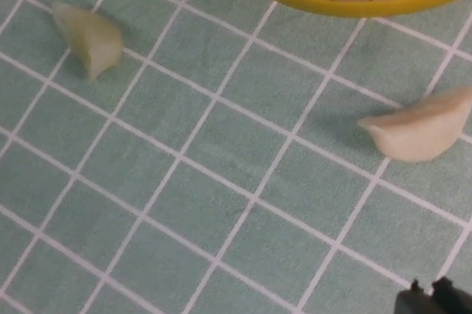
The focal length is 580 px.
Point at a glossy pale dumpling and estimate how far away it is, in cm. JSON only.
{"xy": [415, 133], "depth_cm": 27.1}
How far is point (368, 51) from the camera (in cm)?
30.9
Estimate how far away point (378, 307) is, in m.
0.281
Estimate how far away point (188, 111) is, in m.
0.325
